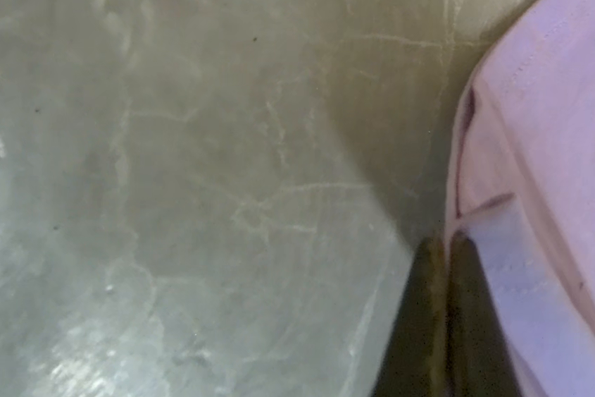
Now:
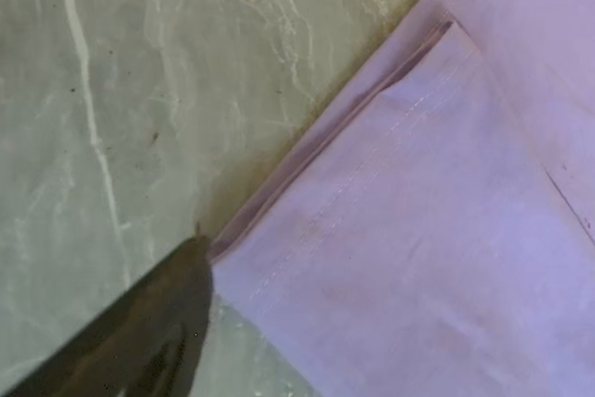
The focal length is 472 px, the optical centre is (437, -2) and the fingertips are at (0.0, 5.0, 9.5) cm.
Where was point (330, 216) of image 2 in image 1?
[590, 5]
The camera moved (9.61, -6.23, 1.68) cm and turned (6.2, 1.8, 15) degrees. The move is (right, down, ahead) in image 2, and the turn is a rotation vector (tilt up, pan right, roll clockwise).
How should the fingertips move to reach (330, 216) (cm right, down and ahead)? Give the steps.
Match in image 1: (590, 5)
Lens distortion: small
Corrected for the turn = (590, 5) rotated by (-6.2, -1.8, -15) degrees = (578, 18)
Shift in x = 578 − 330 = 248 px
Pixels from centre = 578 − 437 = 141 px
Depth = (focal length × move right − pixels from centre × move ahead) / shift = (472 × 9.61 − 141 × 1.68) / 248 = (4535.92 − 236.88) / 248 = 4299.04 / 248 = 17.3 cm
Right of the camera ≈ -3.9 cm
Down from the camera ≈ 7.5 cm
From the fingertips = (right, down, depth) − fingertips = (-3.9, 7.5, 17.3) − (0.0, 5.0, 9.5) = (-3.9, 2.5, 7.8) cm
Is that point where the fingertips would close? no
